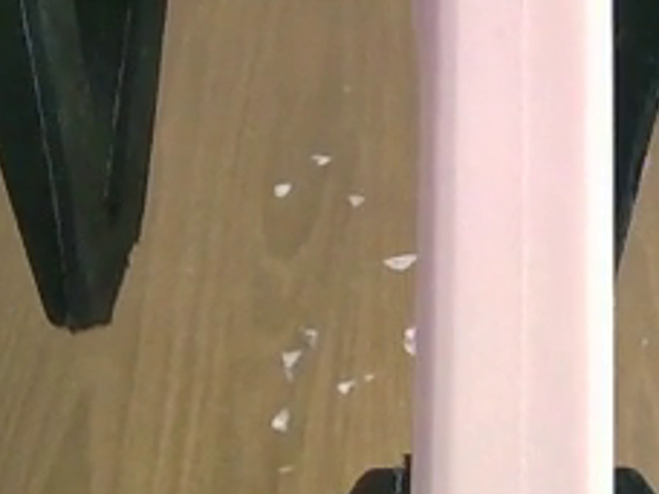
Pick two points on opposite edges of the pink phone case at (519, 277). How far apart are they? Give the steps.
Actual span: about 1.2 cm
Opposite edges: (420, 277), (611, 277)
Apparent span = 611 - 420 = 191 px
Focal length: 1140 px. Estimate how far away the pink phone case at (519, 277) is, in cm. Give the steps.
Distance from the camera = focal length * actual span / apparent span = 1140 * 1.2 / 191 = 7.2 cm
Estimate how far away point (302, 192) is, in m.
0.475
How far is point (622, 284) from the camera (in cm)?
45.4
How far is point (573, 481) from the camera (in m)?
0.067
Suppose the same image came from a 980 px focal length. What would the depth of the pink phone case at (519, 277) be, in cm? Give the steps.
Distance from the camera = focal length * actual span / apparent span = 980 * 1.2 / 191 = 6.2 cm
